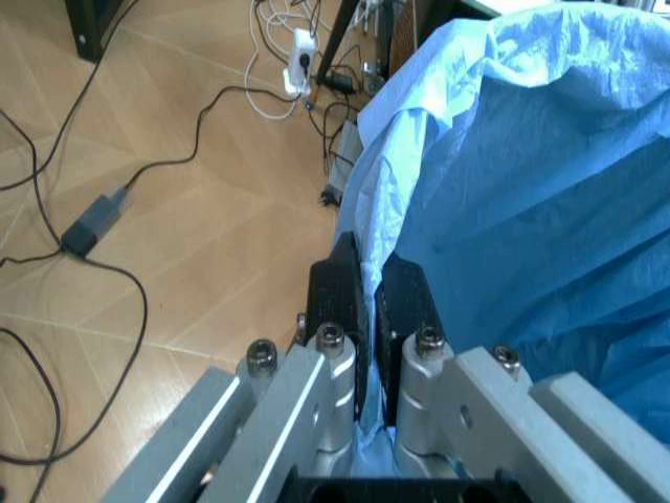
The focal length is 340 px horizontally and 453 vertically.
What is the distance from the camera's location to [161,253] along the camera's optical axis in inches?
35.14

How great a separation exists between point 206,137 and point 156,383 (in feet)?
1.926

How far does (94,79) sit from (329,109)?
772 mm

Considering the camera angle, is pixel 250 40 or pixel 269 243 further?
pixel 250 40

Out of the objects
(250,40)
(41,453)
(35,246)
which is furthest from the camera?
(250,40)

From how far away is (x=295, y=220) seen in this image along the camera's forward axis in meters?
1.072

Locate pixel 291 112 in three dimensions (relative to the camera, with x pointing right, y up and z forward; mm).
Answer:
(-158, 390, 1247)

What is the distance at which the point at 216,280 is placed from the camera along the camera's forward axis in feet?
3.003

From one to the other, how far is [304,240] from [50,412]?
2.197ft

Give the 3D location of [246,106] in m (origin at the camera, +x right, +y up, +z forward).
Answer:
(-0.309, 0.389, 1.188)

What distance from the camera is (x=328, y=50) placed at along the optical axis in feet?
3.649

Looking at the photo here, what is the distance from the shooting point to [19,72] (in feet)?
3.144

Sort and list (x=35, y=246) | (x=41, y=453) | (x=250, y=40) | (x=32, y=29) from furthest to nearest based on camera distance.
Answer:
(x=250, y=40) → (x=32, y=29) → (x=35, y=246) → (x=41, y=453)

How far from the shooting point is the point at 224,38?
1.284 metres

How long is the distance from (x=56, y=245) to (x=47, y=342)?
0.184 metres

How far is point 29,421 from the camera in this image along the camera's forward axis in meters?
0.678

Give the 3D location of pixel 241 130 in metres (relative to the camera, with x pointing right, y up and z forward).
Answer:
(-0.313, 0.312, 1.137)

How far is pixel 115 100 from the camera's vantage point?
102.6 cm

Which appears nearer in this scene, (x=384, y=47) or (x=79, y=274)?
(x=79, y=274)

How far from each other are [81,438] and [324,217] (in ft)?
2.444

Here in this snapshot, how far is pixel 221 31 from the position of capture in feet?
4.244

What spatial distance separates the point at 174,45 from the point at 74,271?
0.700 metres

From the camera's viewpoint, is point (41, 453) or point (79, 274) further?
point (79, 274)
